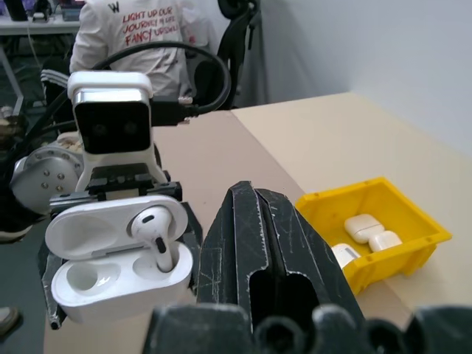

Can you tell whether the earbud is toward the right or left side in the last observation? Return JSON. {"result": "left"}
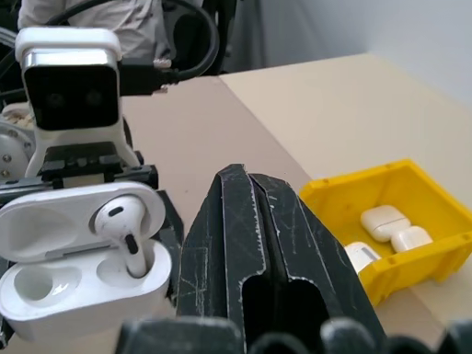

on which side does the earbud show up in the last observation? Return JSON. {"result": "left"}
